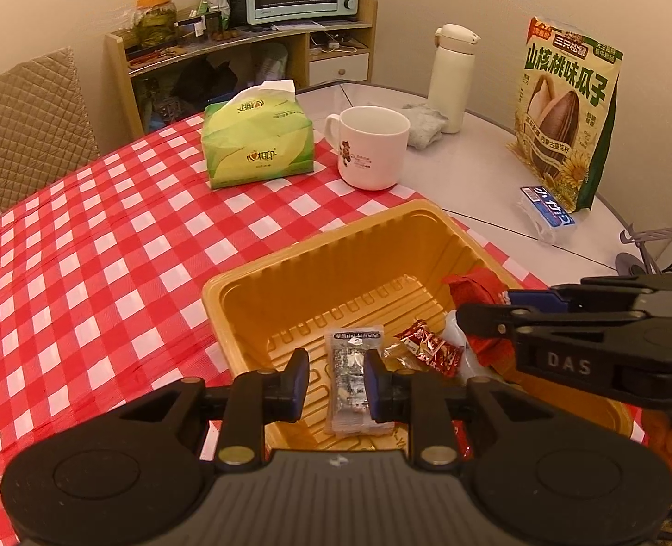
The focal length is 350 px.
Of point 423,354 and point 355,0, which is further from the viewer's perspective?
point 355,0

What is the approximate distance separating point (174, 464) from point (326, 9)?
1.351 m

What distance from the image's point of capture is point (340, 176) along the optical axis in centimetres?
43.1

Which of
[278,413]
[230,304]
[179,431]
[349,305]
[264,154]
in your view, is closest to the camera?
[179,431]

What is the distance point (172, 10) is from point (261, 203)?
98.5cm

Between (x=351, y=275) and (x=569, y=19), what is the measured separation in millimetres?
919

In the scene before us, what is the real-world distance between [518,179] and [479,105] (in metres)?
0.643

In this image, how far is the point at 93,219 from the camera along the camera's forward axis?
1.225 ft

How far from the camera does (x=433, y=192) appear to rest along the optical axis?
0.426 metres

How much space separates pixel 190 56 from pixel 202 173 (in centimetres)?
62.5

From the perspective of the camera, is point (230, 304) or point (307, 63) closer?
point (230, 304)

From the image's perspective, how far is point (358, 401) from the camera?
22.8 centimetres

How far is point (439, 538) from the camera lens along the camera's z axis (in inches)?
1.52

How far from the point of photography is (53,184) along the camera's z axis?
1.409 ft

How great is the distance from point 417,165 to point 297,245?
28.1 cm

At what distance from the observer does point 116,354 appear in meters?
0.259

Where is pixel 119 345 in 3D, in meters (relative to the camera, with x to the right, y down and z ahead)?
(-0.197, 0.066, 0.265)

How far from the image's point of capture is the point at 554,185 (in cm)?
44.2

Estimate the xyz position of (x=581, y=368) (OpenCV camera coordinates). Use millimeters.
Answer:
(94, 37, 104)

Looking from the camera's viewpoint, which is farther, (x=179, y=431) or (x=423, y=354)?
(x=423, y=354)

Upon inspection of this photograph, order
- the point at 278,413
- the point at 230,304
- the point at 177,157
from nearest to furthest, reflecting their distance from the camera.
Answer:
1. the point at 278,413
2. the point at 230,304
3. the point at 177,157

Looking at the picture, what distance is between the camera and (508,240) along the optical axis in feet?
1.235

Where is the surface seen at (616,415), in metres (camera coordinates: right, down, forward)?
(0.201, 0.102, 0.170)
